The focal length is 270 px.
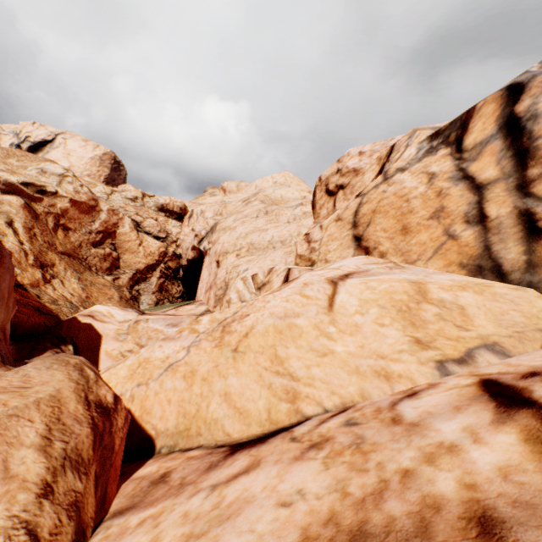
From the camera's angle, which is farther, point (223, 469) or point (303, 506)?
point (223, 469)

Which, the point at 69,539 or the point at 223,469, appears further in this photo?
the point at 223,469

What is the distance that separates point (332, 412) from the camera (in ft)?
15.6

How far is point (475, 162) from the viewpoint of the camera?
823 cm

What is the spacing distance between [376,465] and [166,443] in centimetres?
500

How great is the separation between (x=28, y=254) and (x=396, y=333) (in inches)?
687

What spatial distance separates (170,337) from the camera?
9.12 metres

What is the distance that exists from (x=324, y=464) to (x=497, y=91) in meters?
11.0

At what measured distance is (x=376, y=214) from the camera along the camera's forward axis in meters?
10.4

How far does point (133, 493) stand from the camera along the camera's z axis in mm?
3963

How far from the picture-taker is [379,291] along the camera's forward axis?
23.3 feet

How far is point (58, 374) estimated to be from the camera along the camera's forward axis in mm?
3996

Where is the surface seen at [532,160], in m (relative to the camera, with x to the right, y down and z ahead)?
(6.62, -2.80, 6.86)

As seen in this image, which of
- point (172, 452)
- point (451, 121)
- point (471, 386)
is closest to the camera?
point (471, 386)

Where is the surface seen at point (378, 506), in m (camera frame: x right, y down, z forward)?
(0.80, 1.76, 2.03)

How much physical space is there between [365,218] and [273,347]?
6.89m

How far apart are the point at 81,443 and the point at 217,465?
188cm

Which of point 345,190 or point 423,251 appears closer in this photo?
point 423,251

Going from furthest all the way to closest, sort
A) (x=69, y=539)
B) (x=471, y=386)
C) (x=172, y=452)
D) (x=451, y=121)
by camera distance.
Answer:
(x=451, y=121), (x=172, y=452), (x=471, y=386), (x=69, y=539)

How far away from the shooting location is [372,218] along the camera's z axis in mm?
10594

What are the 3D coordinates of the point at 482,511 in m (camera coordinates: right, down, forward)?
(1.31, 1.49, 1.68)

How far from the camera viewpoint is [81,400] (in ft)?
13.2

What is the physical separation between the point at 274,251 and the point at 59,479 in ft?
40.9
